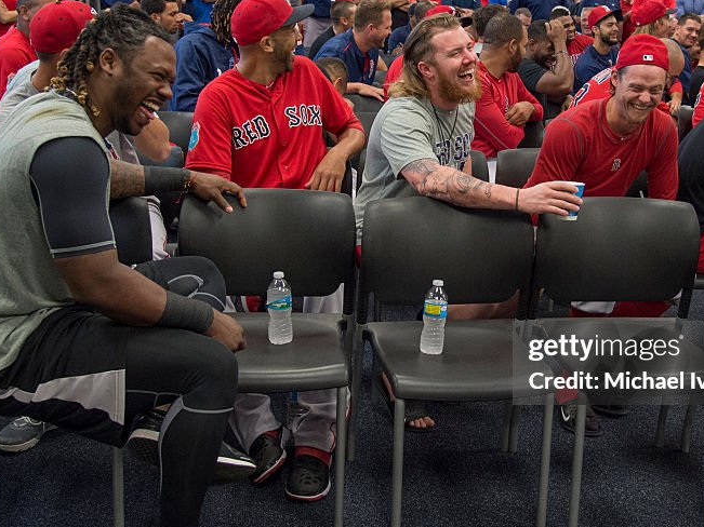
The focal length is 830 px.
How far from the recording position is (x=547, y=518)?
91.0 inches

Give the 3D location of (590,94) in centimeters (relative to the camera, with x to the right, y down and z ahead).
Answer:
(111, -78, 378)

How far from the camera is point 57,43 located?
2.44 meters

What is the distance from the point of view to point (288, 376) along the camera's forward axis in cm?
208

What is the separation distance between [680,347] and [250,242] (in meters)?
1.31

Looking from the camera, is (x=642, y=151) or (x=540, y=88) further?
(x=540, y=88)

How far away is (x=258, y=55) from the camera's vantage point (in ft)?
9.10

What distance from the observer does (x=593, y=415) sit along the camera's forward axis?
2834mm

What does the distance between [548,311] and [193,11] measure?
939cm

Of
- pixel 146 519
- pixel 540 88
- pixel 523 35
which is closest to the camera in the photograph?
pixel 146 519

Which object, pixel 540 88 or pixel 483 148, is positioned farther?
pixel 540 88

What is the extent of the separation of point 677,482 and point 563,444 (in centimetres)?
38

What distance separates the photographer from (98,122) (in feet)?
6.05

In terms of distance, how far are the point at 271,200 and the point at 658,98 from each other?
127 cm

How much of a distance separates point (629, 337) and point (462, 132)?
2.85ft

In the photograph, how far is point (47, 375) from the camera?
180 cm

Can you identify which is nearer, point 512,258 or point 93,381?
point 93,381

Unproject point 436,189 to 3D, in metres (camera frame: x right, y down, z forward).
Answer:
(0.25, -0.22, 2.46)

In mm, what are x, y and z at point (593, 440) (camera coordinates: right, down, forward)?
(800, 586, 2744)

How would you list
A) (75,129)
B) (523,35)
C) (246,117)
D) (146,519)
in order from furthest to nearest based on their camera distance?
(523,35)
(246,117)
(146,519)
(75,129)

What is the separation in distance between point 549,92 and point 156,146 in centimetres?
301

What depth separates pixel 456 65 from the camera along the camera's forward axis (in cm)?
255

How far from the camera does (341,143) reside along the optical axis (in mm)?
2955
